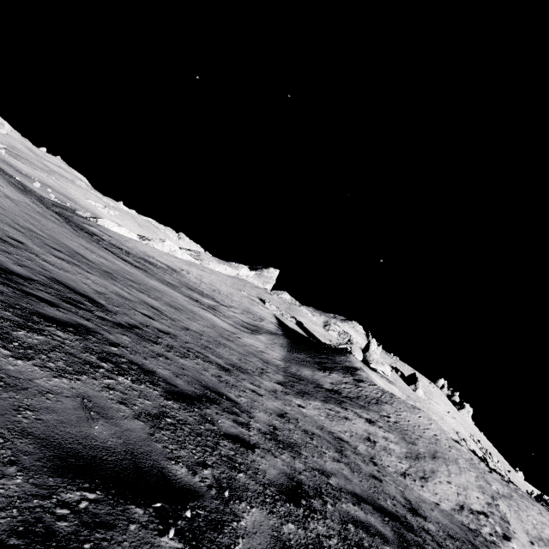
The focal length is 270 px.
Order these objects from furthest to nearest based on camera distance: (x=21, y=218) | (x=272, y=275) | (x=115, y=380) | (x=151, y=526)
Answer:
(x=272, y=275)
(x=21, y=218)
(x=115, y=380)
(x=151, y=526)

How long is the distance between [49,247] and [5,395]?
8880mm

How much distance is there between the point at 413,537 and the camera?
518 cm

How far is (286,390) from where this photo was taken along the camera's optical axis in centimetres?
1127

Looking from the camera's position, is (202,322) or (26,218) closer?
(26,218)

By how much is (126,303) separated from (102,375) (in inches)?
226

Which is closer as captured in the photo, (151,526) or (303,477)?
(151,526)

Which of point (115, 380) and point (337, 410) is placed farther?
point (337, 410)

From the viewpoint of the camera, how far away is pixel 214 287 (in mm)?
32156

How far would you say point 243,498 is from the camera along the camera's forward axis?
281 centimetres

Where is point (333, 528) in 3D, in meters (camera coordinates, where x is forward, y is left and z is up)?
(3.45, -0.74, -3.19)

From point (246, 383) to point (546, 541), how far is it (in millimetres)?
14750

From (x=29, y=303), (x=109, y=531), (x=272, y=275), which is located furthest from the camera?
(x=272, y=275)

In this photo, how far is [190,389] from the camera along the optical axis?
5125 millimetres

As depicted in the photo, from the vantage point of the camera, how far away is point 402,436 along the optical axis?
45.1 feet

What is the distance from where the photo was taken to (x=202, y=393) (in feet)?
17.4

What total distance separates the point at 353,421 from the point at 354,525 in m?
8.78

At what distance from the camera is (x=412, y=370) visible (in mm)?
63062

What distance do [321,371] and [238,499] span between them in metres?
16.2

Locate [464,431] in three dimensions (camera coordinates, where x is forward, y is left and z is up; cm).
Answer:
(4803, -3325, -2739)

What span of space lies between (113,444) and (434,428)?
2008 cm

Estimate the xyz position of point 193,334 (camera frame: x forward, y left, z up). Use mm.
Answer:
(10578, 3124, -2330)

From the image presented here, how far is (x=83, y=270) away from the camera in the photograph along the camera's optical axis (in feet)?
29.6
